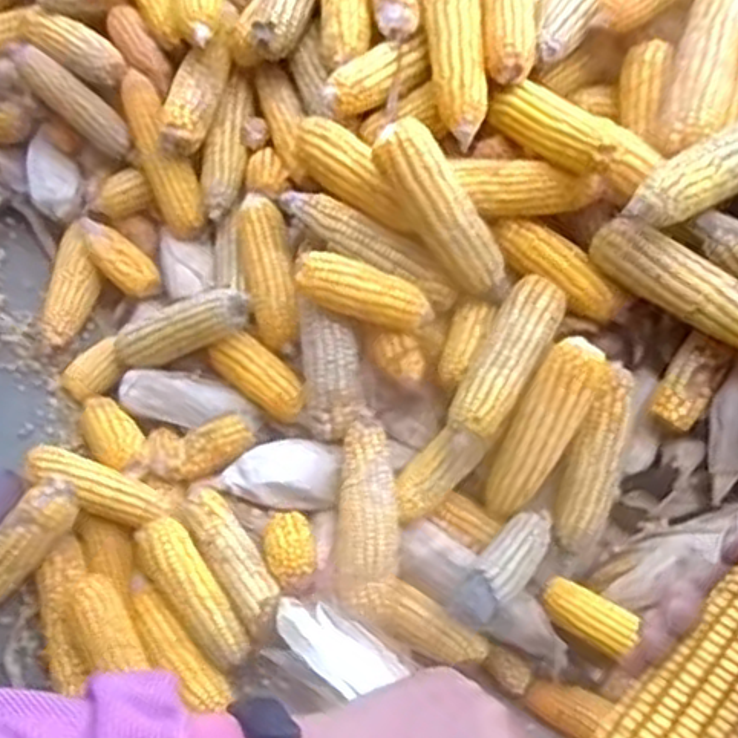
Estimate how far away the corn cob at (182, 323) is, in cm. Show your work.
Endpoints: (116, 355), (248, 298)
Physical span ≈ 14.2 cm
Span in the image = √((248 − 116)² + (355 − 298)²) = 144 px
Focal length ≈ 970 px
Distance = focal length × physical span ÷ span in the image = 970 × 14.2 ÷ 144 = 95.7 cm
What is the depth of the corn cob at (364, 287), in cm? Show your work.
Endpoints: (295, 269), (434, 319)
Physical span ≈ 13.2 cm
Span in the image = √((434 − 295)² + (319 − 269)²) = 148 px
Distance = focal length × physical span ÷ span in the image = 970 × 13.2 ÷ 148 = 86.5 cm
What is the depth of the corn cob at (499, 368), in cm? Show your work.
Endpoints: (547, 279), (468, 433)
Physical span ≈ 15.1 cm
Span in the image = √((547 − 468)² + (433 − 279)²) = 173 px
Distance = focal length × physical span ÷ span in the image = 970 × 15.1 ÷ 173 = 84.7 cm
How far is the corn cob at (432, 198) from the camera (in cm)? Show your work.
Endpoints: (387, 123), (495, 300)
Physical span ≈ 18.0 cm
Span in the image = √((495 − 387)² + (300 − 123)²) = 207 px
Distance = focal length × physical span ÷ span in the image = 970 × 18.0 ÷ 207 = 84.3 cm
